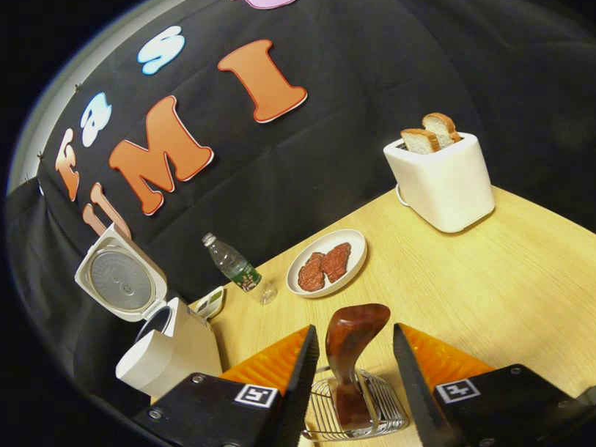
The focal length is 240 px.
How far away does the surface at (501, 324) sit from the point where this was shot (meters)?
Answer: That's 0.160 meters.
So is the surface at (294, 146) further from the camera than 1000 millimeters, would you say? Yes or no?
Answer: no
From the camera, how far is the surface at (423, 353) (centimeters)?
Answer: 9.0 centimeters, roughly.
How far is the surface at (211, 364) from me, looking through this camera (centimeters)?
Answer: The camera is 35.3 centimeters from the surface at (211, 364).
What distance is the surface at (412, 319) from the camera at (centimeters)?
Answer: It's 26.0 centimeters away.
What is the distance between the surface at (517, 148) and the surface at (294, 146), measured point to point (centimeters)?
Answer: That's roughly 67.1 centimeters.
